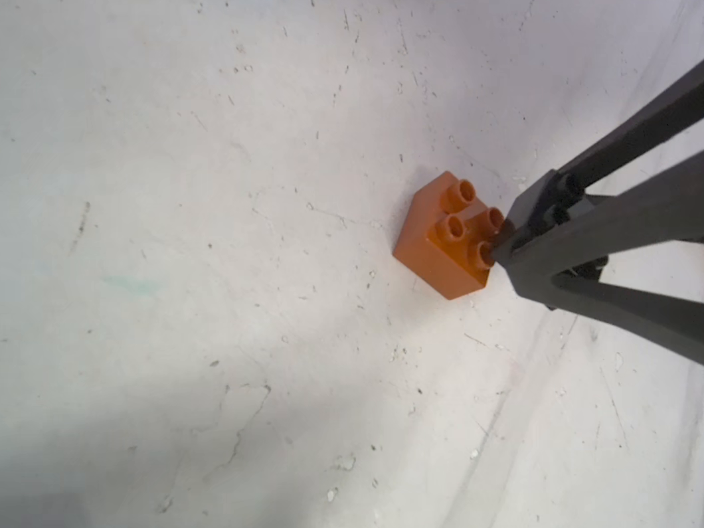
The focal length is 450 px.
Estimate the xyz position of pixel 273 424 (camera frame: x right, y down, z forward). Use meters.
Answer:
(-0.023, 0.044, 0.127)

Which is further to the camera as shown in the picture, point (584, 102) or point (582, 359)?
point (584, 102)

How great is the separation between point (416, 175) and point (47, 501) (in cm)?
15.6

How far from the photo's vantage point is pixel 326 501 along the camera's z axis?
128 millimetres

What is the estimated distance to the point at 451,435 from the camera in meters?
0.160

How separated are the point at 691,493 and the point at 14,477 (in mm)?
307

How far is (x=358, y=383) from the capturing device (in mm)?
145

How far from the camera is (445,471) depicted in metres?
0.154

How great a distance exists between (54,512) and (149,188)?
0.261 ft

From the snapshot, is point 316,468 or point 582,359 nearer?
point 316,468

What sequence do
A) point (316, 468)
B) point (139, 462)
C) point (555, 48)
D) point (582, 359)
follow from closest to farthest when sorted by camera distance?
point (139, 462) < point (316, 468) < point (582, 359) < point (555, 48)

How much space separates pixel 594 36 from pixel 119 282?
0.332 metres

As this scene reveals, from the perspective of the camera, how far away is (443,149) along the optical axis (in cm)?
20.1

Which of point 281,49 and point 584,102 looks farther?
point 584,102

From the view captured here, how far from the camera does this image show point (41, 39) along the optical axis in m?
0.126

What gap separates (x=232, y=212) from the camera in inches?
5.49

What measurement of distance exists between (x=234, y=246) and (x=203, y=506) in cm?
6.9

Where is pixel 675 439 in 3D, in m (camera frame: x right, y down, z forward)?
(0.180, 0.092, 0.241)

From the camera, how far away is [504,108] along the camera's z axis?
0.771 ft

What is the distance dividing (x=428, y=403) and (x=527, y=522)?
0.210 ft

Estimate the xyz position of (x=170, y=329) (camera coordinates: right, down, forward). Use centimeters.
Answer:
(-4.9, 1.7, 12.0)

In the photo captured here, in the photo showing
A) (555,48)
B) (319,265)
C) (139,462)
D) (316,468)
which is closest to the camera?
(139,462)

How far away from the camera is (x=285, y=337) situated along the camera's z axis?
137 mm
